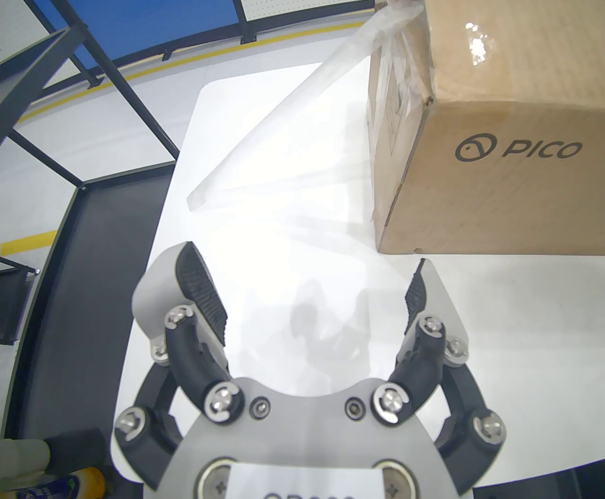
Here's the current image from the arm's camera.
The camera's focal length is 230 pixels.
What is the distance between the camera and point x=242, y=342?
Looks like 0.217 meters.

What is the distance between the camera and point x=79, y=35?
Looks like 0.346 meters.

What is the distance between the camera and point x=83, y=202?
Looks like 0.662 meters.

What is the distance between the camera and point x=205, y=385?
Looks like 0.066 meters.

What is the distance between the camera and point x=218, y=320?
Looks like 0.109 meters.

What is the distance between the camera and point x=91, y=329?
Looks like 0.474 meters.

